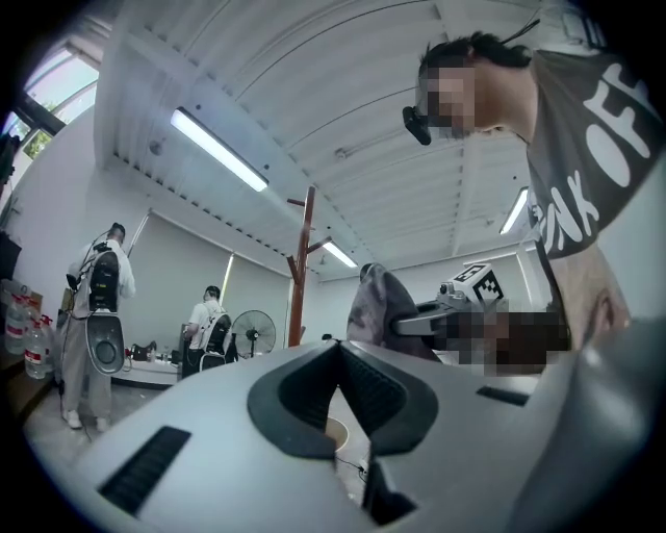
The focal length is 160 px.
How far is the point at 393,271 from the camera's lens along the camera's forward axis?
399.2 cm

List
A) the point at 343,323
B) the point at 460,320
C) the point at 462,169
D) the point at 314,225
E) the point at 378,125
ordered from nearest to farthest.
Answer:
1. the point at 460,320
2. the point at 378,125
3. the point at 462,169
4. the point at 314,225
5. the point at 343,323

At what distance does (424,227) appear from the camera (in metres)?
2.709

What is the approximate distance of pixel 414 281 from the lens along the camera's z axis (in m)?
3.663

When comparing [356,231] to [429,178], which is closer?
[429,178]

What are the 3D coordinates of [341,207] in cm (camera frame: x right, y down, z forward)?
(11.7, -89.5, 237.1)

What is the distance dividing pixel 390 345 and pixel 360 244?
3.099 m

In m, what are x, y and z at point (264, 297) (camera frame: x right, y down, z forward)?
(-1.643, 0.768, 3.500)

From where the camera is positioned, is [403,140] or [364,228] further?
[364,228]

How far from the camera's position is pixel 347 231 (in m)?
2.828

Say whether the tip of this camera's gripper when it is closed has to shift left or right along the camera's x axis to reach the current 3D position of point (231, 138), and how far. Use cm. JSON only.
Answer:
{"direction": "left", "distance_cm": 114.8}

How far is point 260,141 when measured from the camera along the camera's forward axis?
4.229 feet

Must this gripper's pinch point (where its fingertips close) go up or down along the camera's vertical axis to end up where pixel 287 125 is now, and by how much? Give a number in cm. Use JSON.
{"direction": "up", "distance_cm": 144.9}

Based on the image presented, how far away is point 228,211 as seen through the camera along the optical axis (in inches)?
95.43

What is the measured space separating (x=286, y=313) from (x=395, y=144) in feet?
13.536

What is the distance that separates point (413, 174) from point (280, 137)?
164.1 cm

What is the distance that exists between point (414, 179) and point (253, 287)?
363.7 cm

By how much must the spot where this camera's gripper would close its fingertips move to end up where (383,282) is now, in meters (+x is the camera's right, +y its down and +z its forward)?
(0.070, -0.025, 0.132)

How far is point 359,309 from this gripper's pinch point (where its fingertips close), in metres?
0.134

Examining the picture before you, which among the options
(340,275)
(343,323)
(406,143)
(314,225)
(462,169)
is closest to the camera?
(406,143)

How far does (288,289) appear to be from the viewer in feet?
13.488

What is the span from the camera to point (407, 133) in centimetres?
126.5

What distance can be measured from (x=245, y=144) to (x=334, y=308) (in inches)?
158.80

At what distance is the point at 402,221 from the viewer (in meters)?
2.600

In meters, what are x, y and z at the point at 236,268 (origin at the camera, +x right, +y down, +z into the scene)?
(-2.075, 0.069, 3.032)

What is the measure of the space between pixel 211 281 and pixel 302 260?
10.127ft

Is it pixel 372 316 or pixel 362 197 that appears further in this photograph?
pixel 362 197
